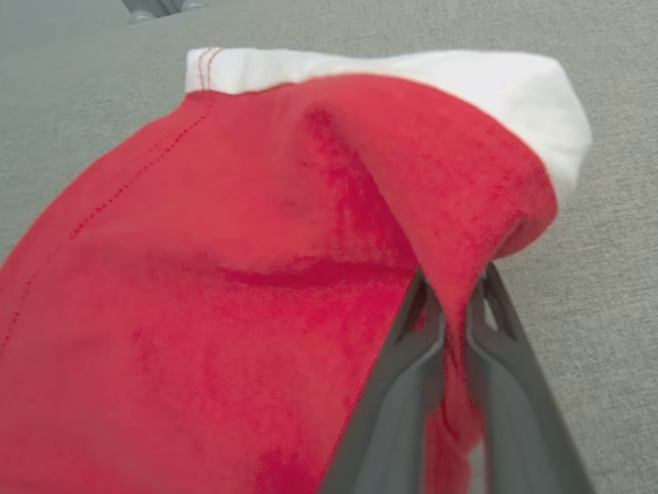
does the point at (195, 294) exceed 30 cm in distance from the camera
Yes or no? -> No.
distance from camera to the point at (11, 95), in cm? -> Around 31.0 cm.
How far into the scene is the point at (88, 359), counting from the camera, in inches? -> It's 5.9 in away.
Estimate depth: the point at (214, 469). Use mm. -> About 134 mm from the camera.
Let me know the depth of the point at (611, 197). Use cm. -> Roughly 16.2 cm.
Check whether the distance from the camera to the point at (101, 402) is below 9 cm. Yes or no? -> No.
